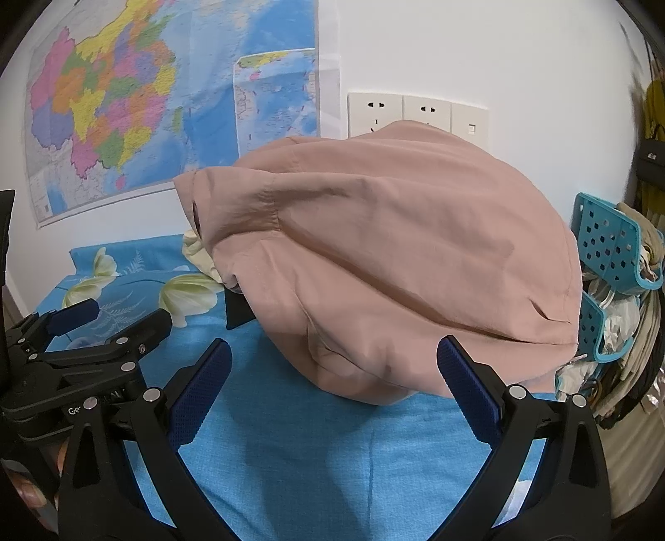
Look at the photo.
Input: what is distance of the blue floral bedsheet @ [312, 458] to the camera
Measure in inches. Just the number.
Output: 6.7
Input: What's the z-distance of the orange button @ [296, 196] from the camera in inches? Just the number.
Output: No orange button in this image.
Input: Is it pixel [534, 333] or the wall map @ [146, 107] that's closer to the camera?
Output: pixel [534, 333]
